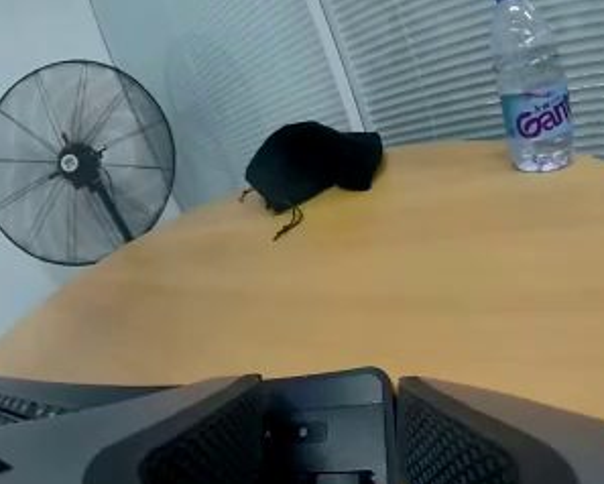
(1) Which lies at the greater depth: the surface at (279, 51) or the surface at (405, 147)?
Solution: The surface at (279, 51) is farther.
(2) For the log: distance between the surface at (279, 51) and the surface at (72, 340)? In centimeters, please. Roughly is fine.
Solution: roughly 73 cm
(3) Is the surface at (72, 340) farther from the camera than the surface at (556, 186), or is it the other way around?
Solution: Looks like the surface at (72, 340).
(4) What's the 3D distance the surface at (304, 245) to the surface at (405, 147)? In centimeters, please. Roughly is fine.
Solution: Estimated: 32 cm.
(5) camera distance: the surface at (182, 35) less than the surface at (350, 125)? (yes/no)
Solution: No
